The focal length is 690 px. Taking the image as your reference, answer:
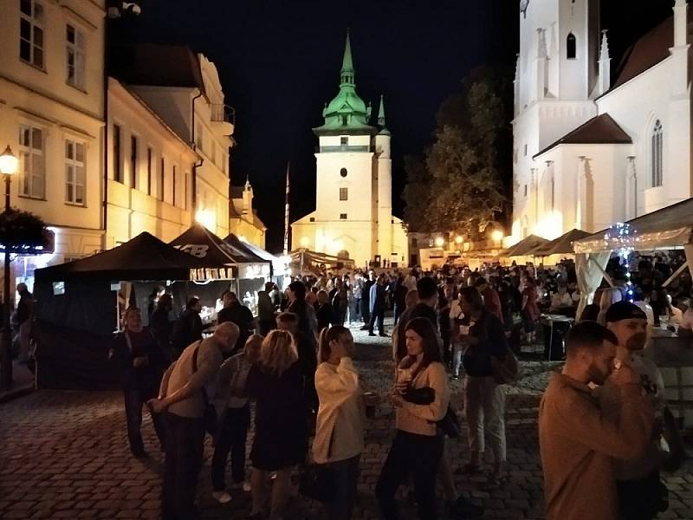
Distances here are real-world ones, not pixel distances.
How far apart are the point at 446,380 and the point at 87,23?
1720cm

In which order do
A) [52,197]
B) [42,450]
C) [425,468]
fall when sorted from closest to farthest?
[425,468] < [42,450] < [52,197]

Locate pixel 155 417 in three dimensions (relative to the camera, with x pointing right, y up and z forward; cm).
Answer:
(-207, -171, 752)

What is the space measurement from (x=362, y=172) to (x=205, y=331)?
67365 millimetres

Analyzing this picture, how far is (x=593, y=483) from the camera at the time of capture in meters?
3.02

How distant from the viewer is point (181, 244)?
15836 millimetres

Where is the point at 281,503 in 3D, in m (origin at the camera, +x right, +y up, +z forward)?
(-0.52, -1.94, 5.52)

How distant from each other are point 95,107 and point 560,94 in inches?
1417

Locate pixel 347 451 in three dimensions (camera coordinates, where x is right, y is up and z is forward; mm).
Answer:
(9, -1380, 4984)

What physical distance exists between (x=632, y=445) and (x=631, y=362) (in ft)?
4.54

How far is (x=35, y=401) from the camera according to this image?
36.7ft

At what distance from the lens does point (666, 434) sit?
12.7 feet

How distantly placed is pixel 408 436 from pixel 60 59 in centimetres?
1571

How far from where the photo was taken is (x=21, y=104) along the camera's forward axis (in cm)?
1559

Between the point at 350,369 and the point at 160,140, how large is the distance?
22.6m

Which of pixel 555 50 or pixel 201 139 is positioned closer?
pixel 201 139

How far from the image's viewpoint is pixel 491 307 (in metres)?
11.9

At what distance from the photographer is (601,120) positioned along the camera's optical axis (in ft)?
142

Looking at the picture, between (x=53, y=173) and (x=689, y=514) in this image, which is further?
(x=53, y=173)

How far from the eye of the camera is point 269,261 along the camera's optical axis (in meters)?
19.0

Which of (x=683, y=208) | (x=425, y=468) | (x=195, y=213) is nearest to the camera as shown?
(x=425, y=468)

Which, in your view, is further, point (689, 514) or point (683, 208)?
point (683, 208)

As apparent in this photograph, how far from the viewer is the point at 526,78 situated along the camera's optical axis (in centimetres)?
4972
